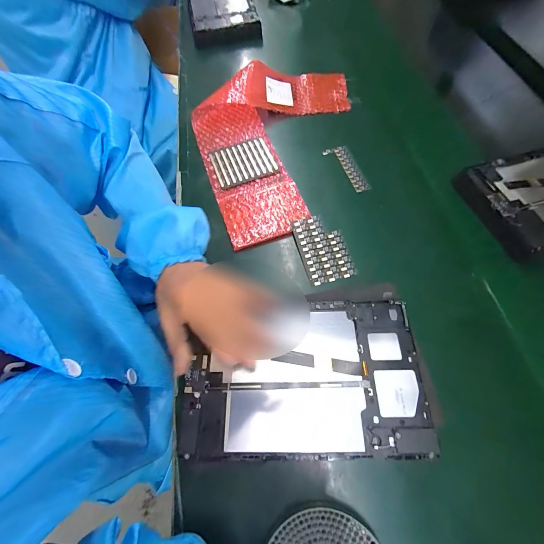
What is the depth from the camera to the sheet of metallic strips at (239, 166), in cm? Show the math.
Opposite edges: (214, 172), (272, 153)
Real size parallel to the image plane ≈ 10.2 cm
Apparent size = √((272 − 214)² + (172 − 153)²) = 61 px
Focal length ≈ 260 px
Depth = focal length × real size ÷ apparent size = 260 × 10.2 ÷ 61 = 43.5 cm
